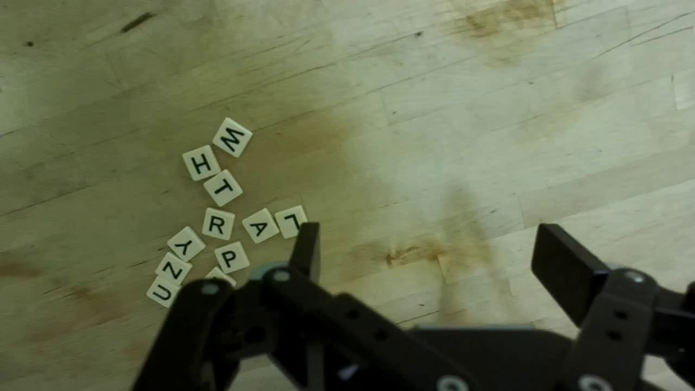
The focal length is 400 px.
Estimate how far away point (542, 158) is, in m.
0.253
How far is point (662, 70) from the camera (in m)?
0.238
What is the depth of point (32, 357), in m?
0.296
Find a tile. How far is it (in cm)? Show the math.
Location: (198, 158)
Endpoints: (196, 149), (207, 177)
Size in pixels = sqrt((207 - 196)^2 + (177 - 149)^2) = 30 px
True size: about 1.9 cm
Depth = focal length * true size / size in pixels = 400 * 1.9 / 30 = 25.3 cm
